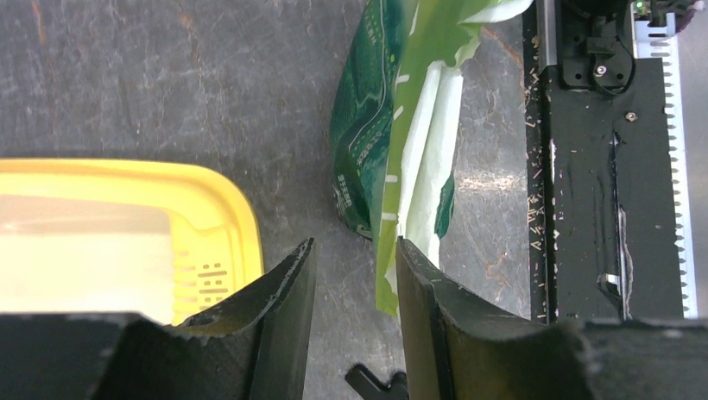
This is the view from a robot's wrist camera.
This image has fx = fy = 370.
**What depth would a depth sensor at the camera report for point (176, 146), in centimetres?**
about 40.2 cm

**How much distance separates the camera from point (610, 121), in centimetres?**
about 36.4 cm

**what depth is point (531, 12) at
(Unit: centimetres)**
about 39.3 cm

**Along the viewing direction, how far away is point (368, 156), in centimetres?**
about 24.5 cm

